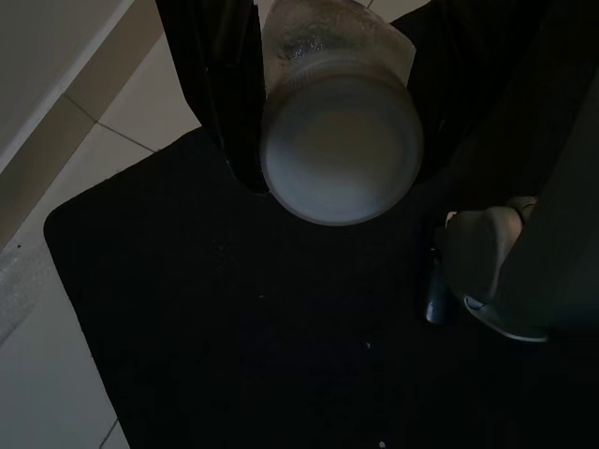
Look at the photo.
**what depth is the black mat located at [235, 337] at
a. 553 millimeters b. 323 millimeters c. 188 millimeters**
a

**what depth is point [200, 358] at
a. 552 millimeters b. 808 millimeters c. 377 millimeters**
a

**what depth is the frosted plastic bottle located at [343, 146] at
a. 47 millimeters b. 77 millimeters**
b

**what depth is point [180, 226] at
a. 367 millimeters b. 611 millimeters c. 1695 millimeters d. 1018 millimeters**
b

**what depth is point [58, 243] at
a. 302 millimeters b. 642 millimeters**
b

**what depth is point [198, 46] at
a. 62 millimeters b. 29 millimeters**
a

